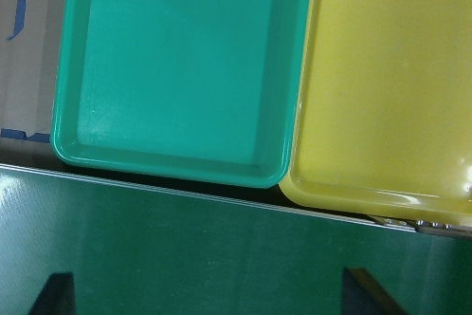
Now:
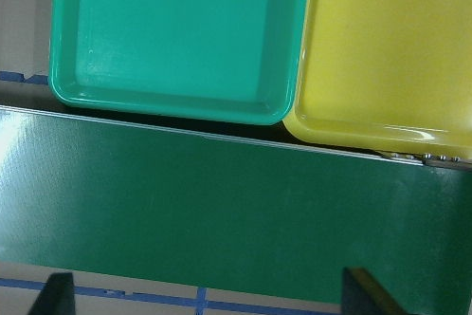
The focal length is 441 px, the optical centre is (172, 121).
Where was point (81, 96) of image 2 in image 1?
[82, 155]
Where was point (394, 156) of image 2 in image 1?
[388, 222]
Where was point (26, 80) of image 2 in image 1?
[27, 137]
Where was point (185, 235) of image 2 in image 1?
[181, 299]
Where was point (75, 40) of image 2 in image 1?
[78, 100]
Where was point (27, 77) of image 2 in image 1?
[29, 135]
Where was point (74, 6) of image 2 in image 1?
[78, 68]
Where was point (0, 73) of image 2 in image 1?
[3, 130]
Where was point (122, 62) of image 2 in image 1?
[123, 122]
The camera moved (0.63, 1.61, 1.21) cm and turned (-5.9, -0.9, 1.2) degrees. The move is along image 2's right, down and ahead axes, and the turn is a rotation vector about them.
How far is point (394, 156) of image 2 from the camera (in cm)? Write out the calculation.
In image 1: (388, 222)
Lens distortion: small
Without the rotation = (388, 222) rotated by (5.9, 0.9, -1.2) degrees = (394, 171)
Shift in y = 171 - 156 = 15 px
Pixels from centre = 171 - 121 = 50 px
Depth = (focal length × move down - pixels from centre × move ahead) / shift = (441 × 1.61 - 50 × 1.21) / 15 = (710.01 - 60.5) / 15 = 649.51 / 15 = 43.3 cm
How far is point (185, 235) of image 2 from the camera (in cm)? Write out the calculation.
In image 1: (181, 299)
Lens distortion: small
Without the rotation = (181, 299) rotated by (5.9, 0.9, -1.2) degrees = (191, 248)
Shift in y = 248 - 235 = 13 px
Pixels from centre = 248 - 121 = 127 px
Depth = (focal length × move down - pixels from centre × move ahead) / shift = (441 × 1.61 - 127 × 1.21) / 13 = (710.01 - 153.67) / 13 = 556.34 / 13 = 42.8 cm
